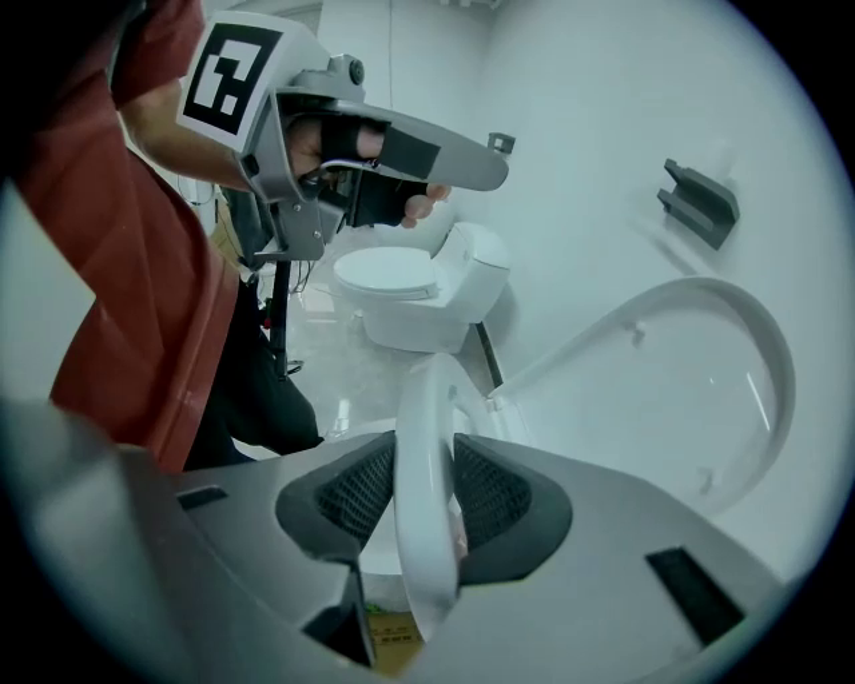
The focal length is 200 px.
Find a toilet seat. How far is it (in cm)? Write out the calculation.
Pixel: (378, 271)
Edge pixels: (335, 273), (434, 273)
Size in pixels = 434 - 335 = 99 px
Actual size ≈ 39.0 cm
Depth = focal length * actual size / size in pixels = 200 * 39.0 / 99 = 78.8 cm
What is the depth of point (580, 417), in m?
0.315
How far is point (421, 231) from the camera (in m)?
1.402
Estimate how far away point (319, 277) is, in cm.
136.8
